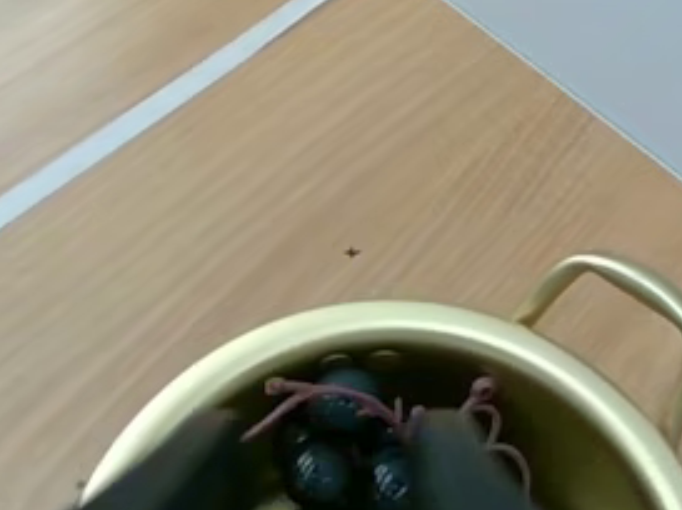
The depth at the spot at (x=528, y=286) is 13.9 in.
The depth at the spot at (x=513, y=138) is 15.2 in.
The depth at the spot at (x=663, y=86) is 13.6 in.
The depth at the spot at (x=263, y=381) is 10.4 in.
The depth at the spot at (x=380, y=386) is 10.5 in.
The depth at the spot at (x=590, y=41) is 14.3 in.
As the crow flies, the spot at (x=380, y=386) to the spot at (x=663, y=86) is 6.5 in.
